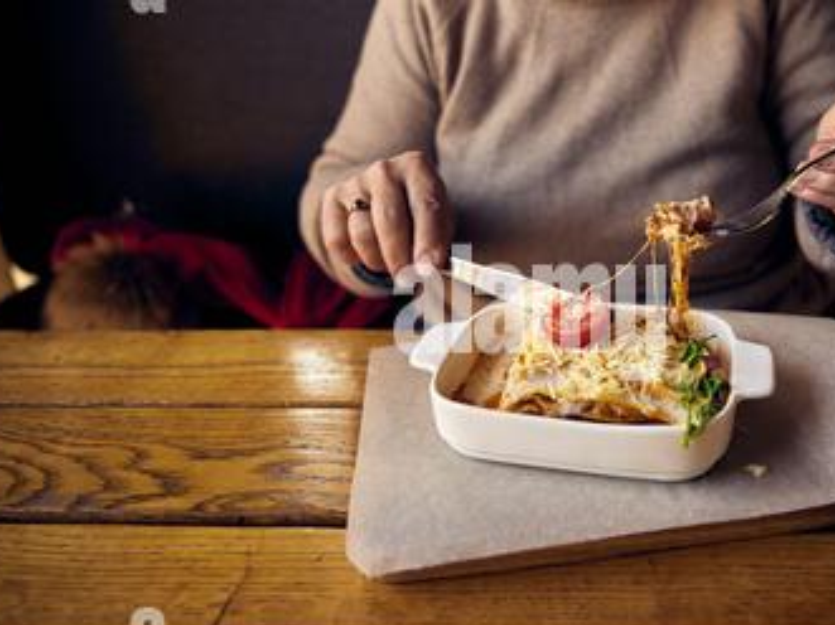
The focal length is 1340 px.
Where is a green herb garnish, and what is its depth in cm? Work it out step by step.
Position in the image: (700, 389)
Endpoints: (697, 437), (700, 341)
Apparent size = √((700 − 697)² + (437 − 341)²) = 96 px
Physical size ≈ 5.0 cm
Depth = focal length × physical size ÷ apparent size = 1340 × 5.0 ÷ 96 = 69.8 cm
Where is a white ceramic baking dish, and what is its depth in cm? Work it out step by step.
Position in the image: (578, 434)
Endpoints: (432, 396), (770, 394)
Apparent size = √((770 − 432)² + (396 − 394)²) = 338 px
Physical size ≈ 17.6 cm
Depth = focal length × physical size ÷ apparent size = 1340 × 17.6 ÷ 338 = 69.8 cm
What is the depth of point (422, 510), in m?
0.687
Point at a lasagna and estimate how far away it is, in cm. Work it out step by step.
Position in the image: (614, 351)
Endpoints: (467, 401), (689, 318)
Apparent size = √((689 − 467)² + (401 − 318)²) = 237 px
Physical size ≈ 13.0 cm
Depth = focal length × physical size ÷ apparent size = 1340 × 13.0 ÷ 237 = 73.5 cm
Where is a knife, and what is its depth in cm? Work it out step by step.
Position in the image: (475, 280)
Endpoints: (354, 270), (571, 293)
Apparent size = √((571 − 354)² + (293 − 270)²) = 218 px
Physical size ≈ 13.3 cm
Depth = focal length × physical size ÷ apparent size = 1340 × 13.3 ÷ 218 = 81.8 cm
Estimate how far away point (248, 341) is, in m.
0.915
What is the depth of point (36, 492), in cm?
73.7
